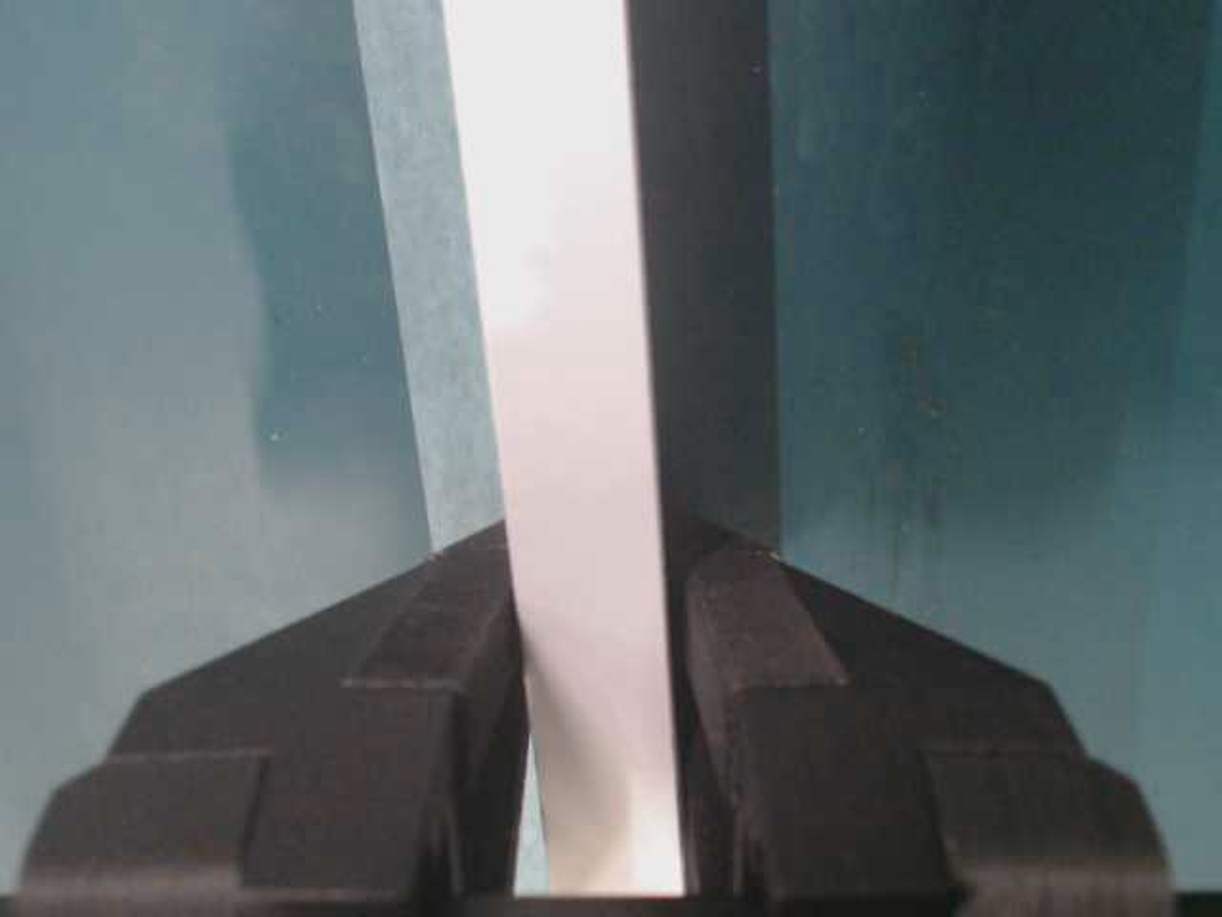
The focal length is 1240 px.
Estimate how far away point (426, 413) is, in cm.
16.5
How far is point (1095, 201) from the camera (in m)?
0.151
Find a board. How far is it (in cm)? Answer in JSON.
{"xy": [566, 342], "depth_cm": 11.1}
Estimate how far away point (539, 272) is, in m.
0.109
